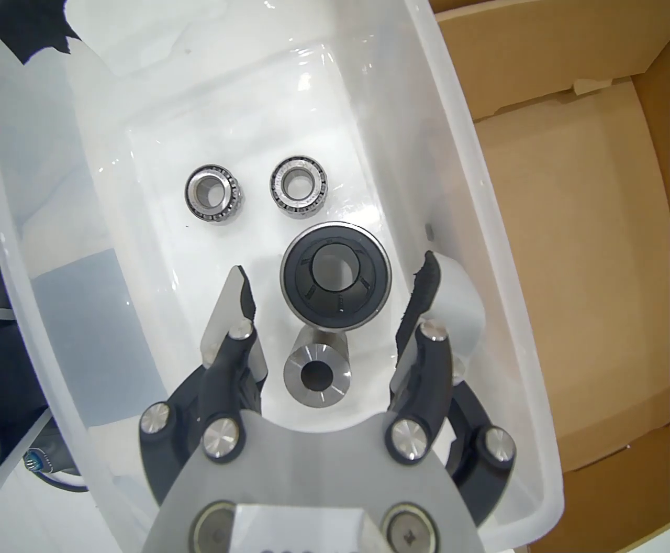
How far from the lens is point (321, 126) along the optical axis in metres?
0.176

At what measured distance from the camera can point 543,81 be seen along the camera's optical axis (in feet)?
0.473

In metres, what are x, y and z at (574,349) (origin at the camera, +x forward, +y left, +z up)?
(0.172, -0.184, -0.064)

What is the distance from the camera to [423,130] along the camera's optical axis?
0.329ft

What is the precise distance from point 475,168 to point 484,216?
0.64 inches

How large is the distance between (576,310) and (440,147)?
0.179m

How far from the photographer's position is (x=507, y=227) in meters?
0.171

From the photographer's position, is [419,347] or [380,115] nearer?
[419,347]

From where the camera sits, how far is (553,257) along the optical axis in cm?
17.0

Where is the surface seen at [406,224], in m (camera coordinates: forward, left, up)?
(0.158, -0.050, 0.024)

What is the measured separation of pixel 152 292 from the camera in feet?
0.627

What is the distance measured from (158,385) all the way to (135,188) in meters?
0.157

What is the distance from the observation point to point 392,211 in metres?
0.171

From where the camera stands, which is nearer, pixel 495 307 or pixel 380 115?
pixel 495 307

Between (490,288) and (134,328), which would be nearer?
(490,288)

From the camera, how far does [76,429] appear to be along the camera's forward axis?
9.8 centimetres

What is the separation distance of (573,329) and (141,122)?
0.361 meters
